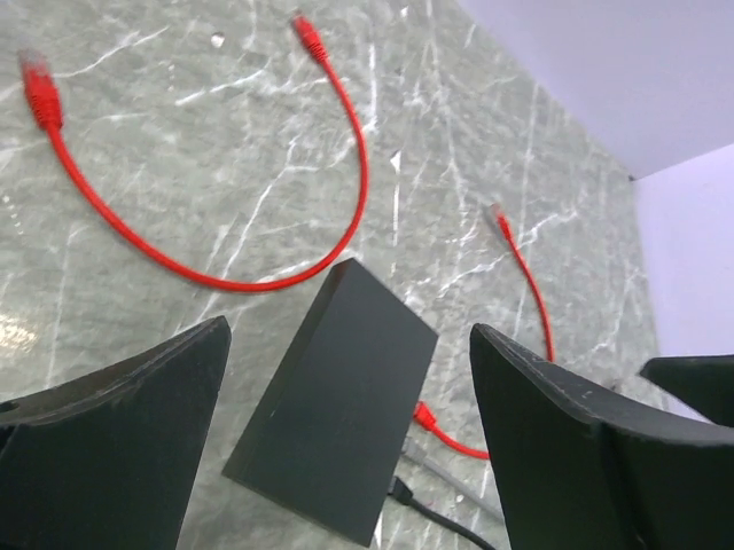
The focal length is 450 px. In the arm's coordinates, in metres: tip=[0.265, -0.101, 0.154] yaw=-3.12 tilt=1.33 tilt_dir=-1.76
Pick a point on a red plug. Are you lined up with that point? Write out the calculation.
Red plug: pixel (41, 94)
Spot straight below the gripper: (188, 377)
Error right in the image ≈ -0.102 m
Error up in the image ≈ 0.132 m
Image right, in the arm's axes = (cos(yaw), sin(yaw)) = (cos(-3.12), sin(-3.12)) = (-1.000, -0.022)
Image up, in the arm's axes = (-sin(yaw), cos(yaw)) = (0.022, -1.000)
Move = error right * image right + error up * image up = -0.102 * (-1.000, -0.022) + 0.132 * (0.022, -1.000) = (0.105, -0.130) m
New position = tip + move = (0.265, -0.101) + (0.105, -0.130) = (0.370, -0.231) m
Distance to move = sqrt(0.105^2 + (-0.130)^2) = 0.167 m
Lined up (within 0.02 m)? 0.167 >= 0.02, so no
